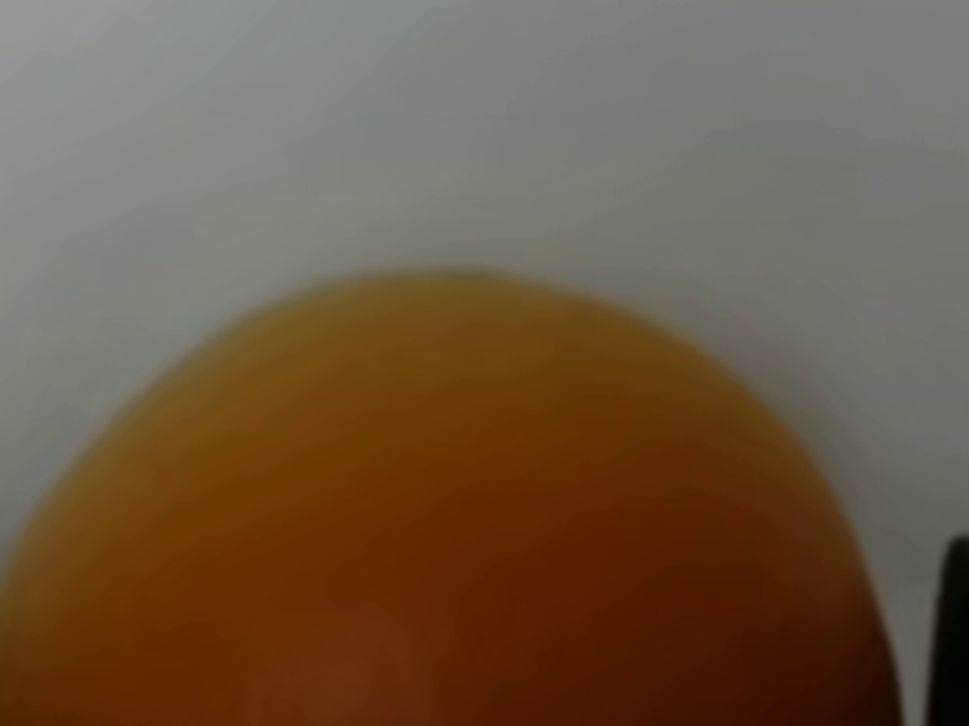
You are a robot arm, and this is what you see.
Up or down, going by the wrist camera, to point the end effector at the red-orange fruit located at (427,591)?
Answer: Move the hand up.
